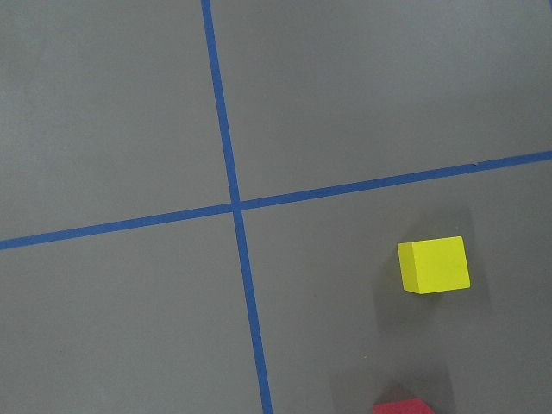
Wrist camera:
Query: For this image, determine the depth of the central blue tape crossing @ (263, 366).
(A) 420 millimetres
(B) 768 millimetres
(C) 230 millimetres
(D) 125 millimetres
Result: A
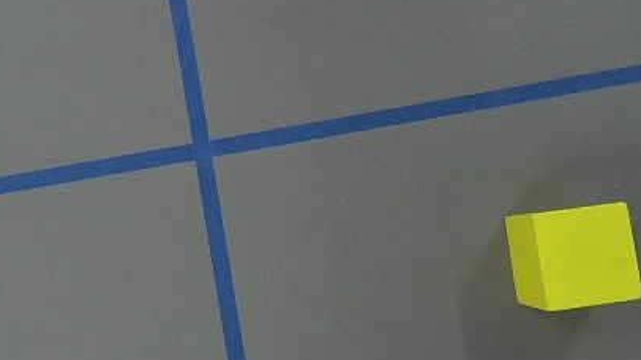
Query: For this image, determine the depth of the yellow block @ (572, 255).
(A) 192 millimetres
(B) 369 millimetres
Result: B
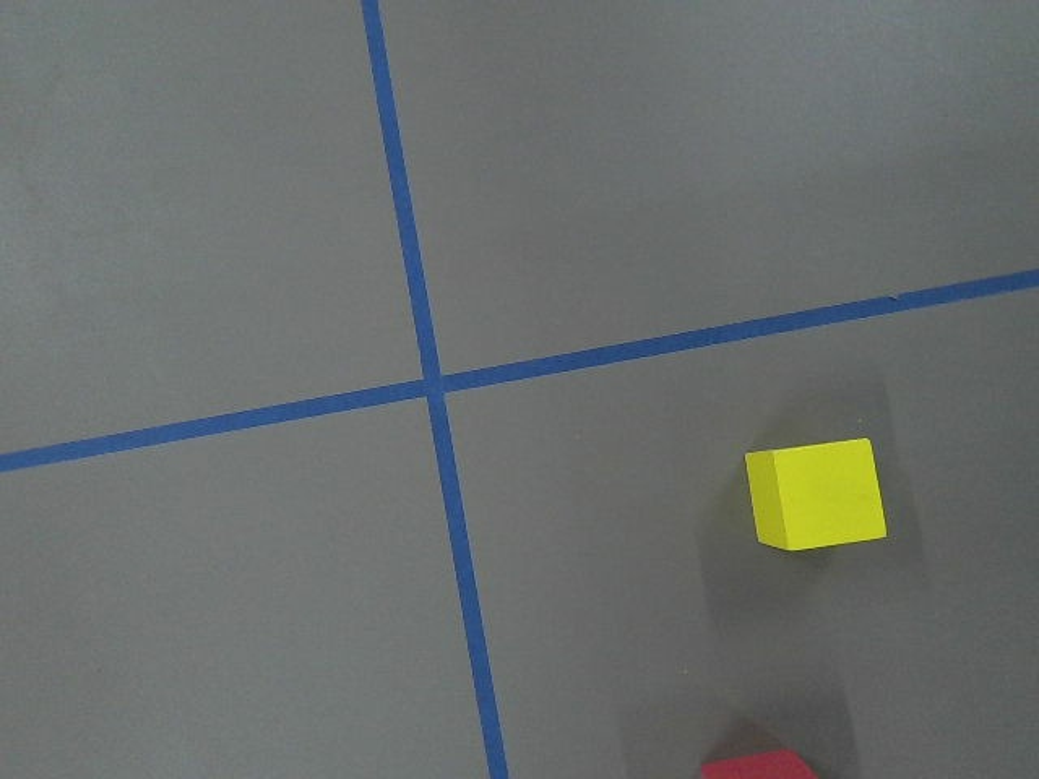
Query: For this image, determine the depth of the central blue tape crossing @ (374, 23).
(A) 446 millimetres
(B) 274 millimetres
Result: A
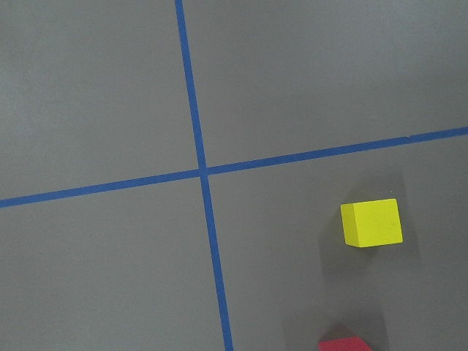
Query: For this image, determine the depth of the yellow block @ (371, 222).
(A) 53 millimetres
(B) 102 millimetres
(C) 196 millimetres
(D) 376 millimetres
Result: D
